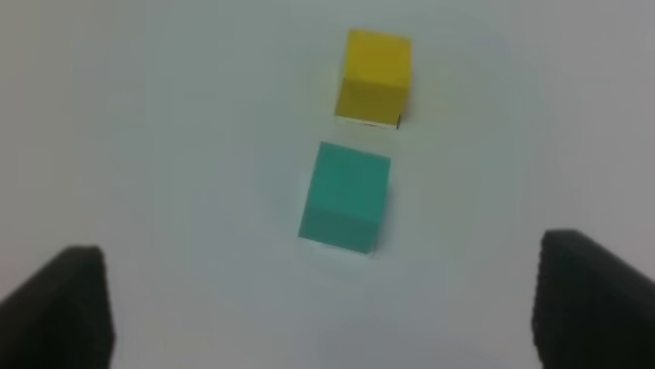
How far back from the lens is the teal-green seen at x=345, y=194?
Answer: Close to 35.7 cm.
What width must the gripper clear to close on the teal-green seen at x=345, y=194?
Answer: 4.1 cm wide.
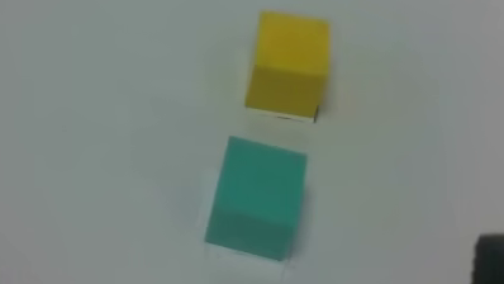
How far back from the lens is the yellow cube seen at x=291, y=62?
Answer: Close to 40.8 cm.
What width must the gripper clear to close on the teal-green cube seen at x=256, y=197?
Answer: 4.1 cm wide.
